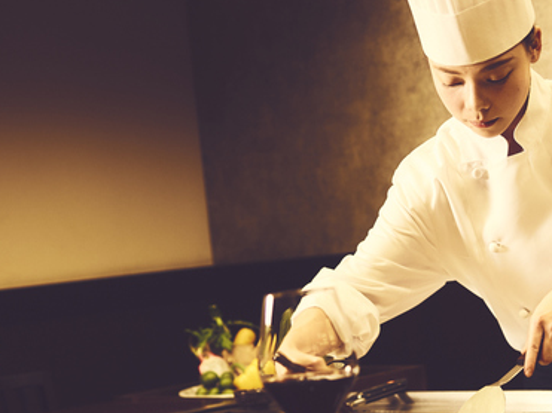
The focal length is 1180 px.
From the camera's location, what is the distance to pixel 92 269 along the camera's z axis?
4.85 m

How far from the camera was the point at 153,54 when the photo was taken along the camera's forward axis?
5.10m

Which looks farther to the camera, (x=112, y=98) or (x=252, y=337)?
(x=112, y=98)

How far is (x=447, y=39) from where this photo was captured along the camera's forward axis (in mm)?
2251

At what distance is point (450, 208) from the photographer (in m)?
2.48

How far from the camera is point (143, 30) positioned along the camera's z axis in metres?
5.06

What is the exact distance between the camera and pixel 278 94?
4868 millimetres

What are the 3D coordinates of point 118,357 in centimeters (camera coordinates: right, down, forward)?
(-62, 59, 463)

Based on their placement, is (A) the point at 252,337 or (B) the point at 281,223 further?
(B) the point at 281,223

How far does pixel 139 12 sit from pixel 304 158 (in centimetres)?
98

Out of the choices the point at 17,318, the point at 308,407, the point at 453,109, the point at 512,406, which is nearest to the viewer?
the point at 308,407

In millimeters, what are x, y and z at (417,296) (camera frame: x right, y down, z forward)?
(304, 193, 2513)

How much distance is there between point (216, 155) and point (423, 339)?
4.60 ft

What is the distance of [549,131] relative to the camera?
238 cm

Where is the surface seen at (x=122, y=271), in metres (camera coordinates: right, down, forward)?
(-0.64, 0.27, 4.92)

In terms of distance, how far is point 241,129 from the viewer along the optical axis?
5.03 m

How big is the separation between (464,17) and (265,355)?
130 cm

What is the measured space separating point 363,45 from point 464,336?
1.21 m

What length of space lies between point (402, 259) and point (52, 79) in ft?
8.77

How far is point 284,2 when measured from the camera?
479 centimetres

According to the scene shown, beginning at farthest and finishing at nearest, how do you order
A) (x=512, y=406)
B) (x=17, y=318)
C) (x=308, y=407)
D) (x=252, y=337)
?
(x=17, y=318), (x=252, y=337), (x=512, y=406), (x=308, y=407)

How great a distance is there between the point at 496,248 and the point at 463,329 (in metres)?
1.75

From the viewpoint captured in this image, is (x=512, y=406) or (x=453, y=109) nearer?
(x=512, y=406)
